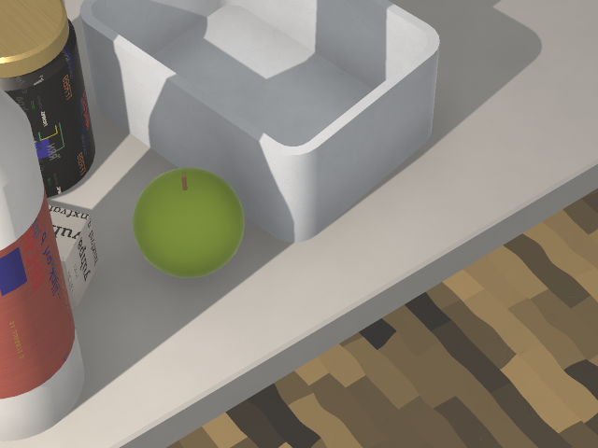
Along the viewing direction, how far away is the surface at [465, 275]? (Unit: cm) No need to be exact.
171
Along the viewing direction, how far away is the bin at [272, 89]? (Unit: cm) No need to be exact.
90
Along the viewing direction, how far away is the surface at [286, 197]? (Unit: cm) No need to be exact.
80
